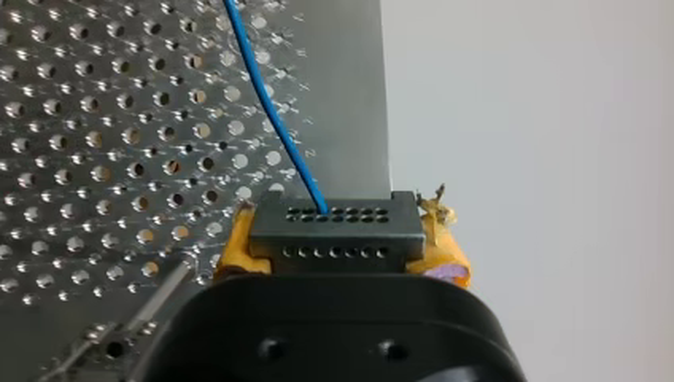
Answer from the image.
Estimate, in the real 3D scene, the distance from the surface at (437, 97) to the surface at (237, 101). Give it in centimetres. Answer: Approximately 13.2 centimeters.
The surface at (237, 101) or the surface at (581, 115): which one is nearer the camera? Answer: The surface at (237, 101).
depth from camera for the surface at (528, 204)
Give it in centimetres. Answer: Approximately 34.0 centimeters.
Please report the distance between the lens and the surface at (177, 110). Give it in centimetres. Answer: Approximately 28.1 centimeters.
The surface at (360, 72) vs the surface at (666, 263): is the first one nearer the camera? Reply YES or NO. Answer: YES.
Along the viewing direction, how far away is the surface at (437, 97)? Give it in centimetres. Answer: Approximately 31.9 centimeters.
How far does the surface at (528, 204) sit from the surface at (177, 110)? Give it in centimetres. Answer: Approximately 24.5 centimeters.
